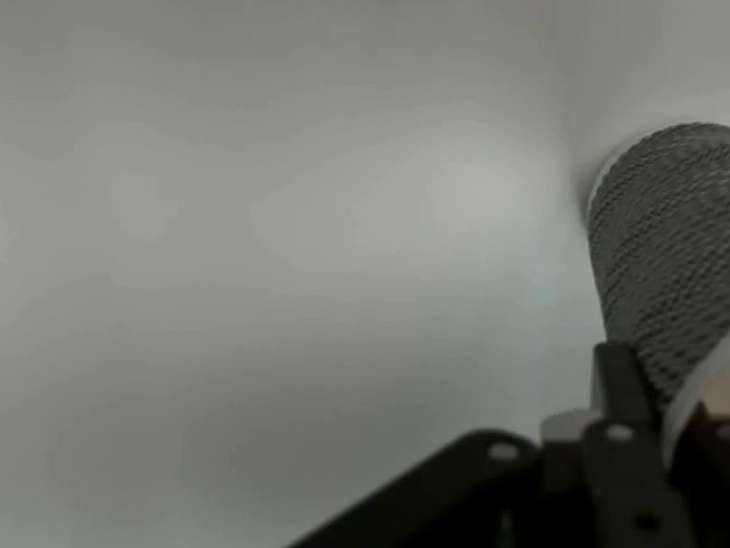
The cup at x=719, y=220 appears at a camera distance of 15.9 cm.
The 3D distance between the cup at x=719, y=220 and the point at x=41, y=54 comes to 19.6 cm.
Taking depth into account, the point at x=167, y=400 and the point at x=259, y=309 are 5.0 cm apart.
